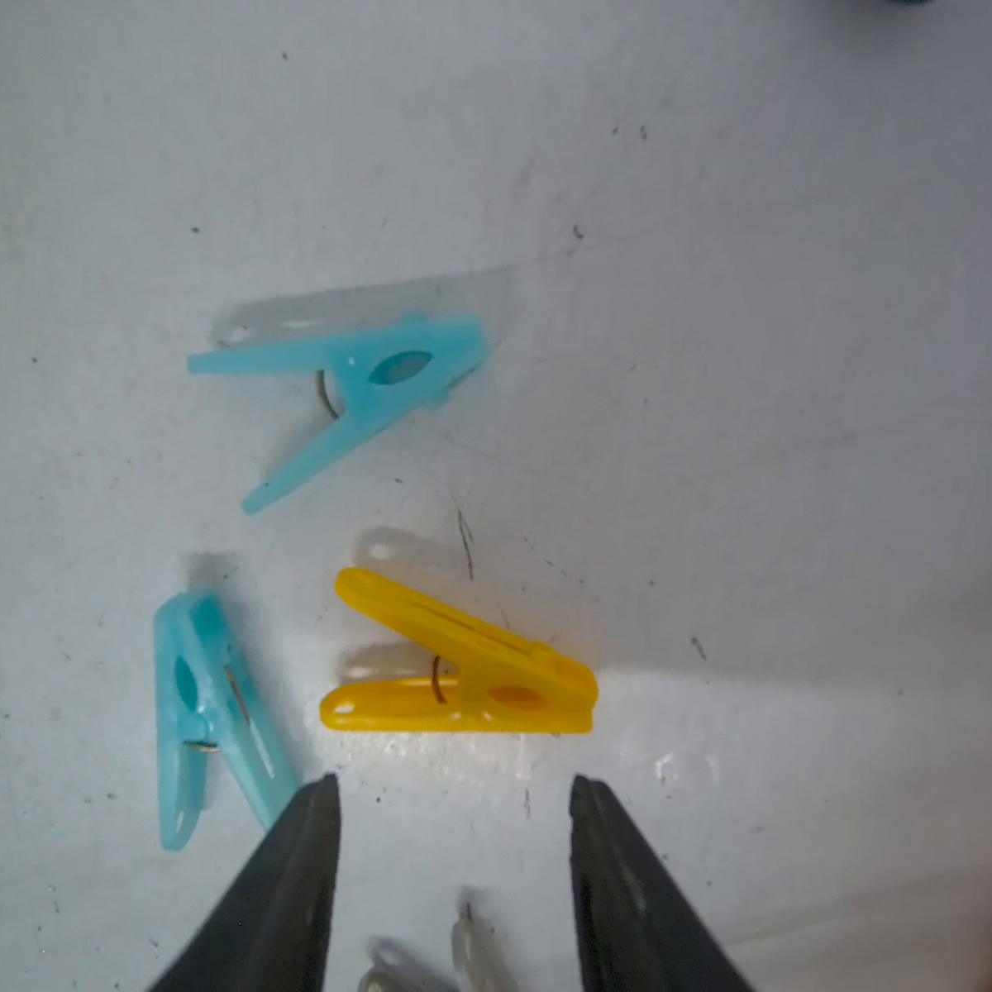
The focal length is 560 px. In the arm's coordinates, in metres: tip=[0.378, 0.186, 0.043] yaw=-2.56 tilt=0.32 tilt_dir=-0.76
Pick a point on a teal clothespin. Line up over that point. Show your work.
Teal clothespin: pixel (212, 714)
Where the gripper would land: (468, 746)
Offset right in the picture ≈ -0.055 m
Offset up in the picture ≈ 0.004 m
Picture right, in the arm's axes = (cos(yaw), sin(yaw)) = (cos(-2.56), sin(-2.56)) = (-0.836, -0.549)
Picture up, in the arm's axes = (-sin(yaw), cos(yaw)) = (0.549, -0.836)
Move = offset right × picture right + offset up × picture up = -0.055 × (-0.836, -0.549) + 0.004 × (0.549, -0.836) = (0.048, 0.027) m
New position = tip + move = (0.378, 0.186) + (0.048, 0.027) = (0.426, 0.213) m
Distance to move = √(0.048² + 0.027²) = 0.055 m
Lined up before the move (within 0.02 m)? 0.055 ≥ 0.02, so no
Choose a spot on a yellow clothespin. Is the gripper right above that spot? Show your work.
Yellow clothespin: pixel (515, 690)
Where the gripper would land: (468, 746)
Offset right in the picture ≈ 0.009 m
Offset up in the picture ≈ 0.012 m
Picture right, in the arm's axes = (cos(yaw), sin(yaw)) = (cos(-2.56), sin(-2.56)) = (-0.836, -0.549)
Picture up, in the arm's axes = (-sin(yaw), cos(yaw)) = (0.549, -0.836)
Move = offset right × picture right + offset up × picture up = 0.009 × (-0.836, -0.549) + 0.012 × (0.549, -0.836) = (-0.001, -0.015) m
New position = tip + move = (0.378, 0.186) + (-0.001, -0.015) = (0.377, 0.171) m
Distance to move = √((-0.001)² + (-0.015)²) = 0.015 m
Lined up (within 0.02 m)? 0.015 < 0.02, so yes
